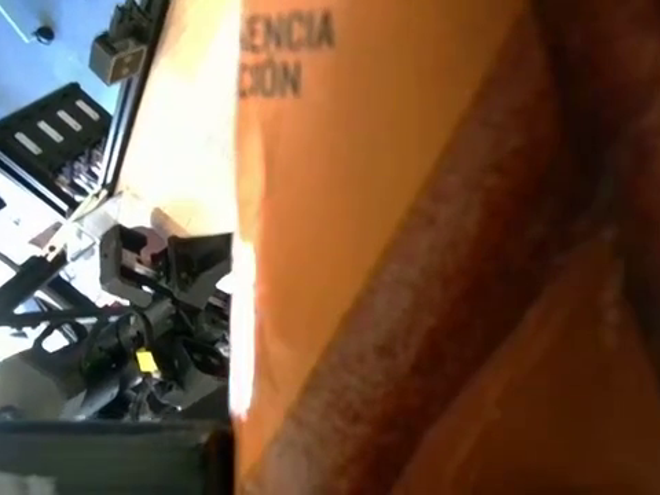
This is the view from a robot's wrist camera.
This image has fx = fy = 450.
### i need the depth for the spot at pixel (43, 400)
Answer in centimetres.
30.5 cm

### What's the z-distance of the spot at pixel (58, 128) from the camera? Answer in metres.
0.816 m

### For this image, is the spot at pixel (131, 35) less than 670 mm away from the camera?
Yes

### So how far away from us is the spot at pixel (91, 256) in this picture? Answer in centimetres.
71.2 cm

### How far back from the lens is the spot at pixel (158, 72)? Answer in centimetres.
49.5 cm

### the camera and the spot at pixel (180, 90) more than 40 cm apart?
Yes

